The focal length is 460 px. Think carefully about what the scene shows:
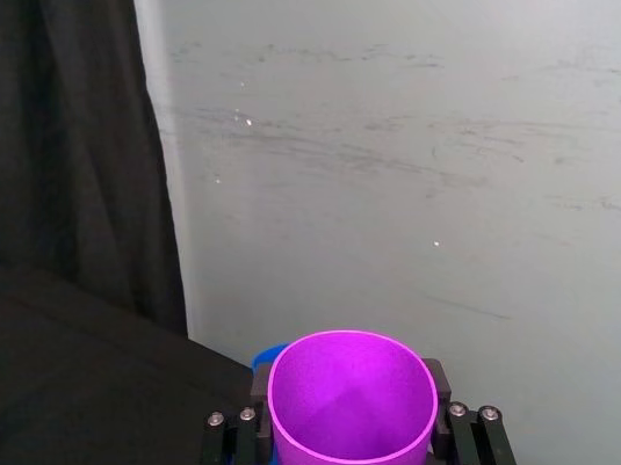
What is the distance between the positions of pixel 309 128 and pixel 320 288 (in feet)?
0.905

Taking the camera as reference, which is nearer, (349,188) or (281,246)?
(349,188)

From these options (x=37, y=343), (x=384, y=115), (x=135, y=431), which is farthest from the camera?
(x=384, y=115)

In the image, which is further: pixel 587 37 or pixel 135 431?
pixel 587 37

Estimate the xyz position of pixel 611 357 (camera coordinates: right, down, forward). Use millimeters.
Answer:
(375, 157, 563)

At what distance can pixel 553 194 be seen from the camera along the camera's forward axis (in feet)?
1.733

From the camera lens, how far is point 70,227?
789 millimetres

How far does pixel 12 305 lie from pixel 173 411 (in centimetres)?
32.5

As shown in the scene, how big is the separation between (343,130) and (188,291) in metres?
0.551

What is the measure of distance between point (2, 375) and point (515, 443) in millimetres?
693

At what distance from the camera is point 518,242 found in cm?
57.2

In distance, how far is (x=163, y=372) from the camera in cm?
48.0

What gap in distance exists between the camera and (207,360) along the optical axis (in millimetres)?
496

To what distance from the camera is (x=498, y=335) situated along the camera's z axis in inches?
25.12

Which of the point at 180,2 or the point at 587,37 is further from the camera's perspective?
the point at 180,2

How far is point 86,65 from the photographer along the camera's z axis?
711 mm

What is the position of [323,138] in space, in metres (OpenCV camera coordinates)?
(0.019, -0.138, 0.673)

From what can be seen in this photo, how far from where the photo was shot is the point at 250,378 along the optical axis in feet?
1.535

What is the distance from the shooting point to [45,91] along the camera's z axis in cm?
69.2

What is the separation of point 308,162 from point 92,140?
36.8cm

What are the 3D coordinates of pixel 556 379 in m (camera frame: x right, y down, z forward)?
(0.335, 0.201, 0.615)

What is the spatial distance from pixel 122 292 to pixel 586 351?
0.767 m

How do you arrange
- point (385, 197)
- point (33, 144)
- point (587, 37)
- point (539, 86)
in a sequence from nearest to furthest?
point (587, 37) < point (539, 86) < point (385, 197) < point (33, 144)
